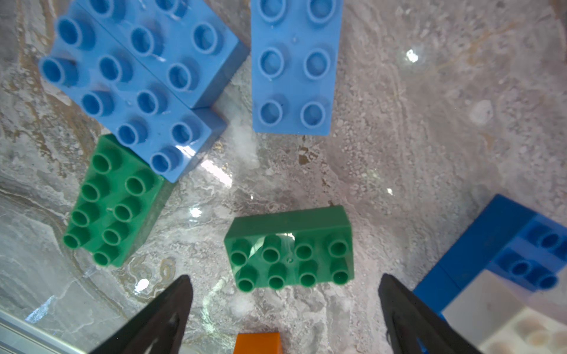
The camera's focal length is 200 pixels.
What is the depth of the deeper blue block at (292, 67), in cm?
7.4
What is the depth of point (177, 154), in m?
0.087
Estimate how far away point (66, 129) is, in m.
0.107
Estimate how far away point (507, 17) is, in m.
0.081
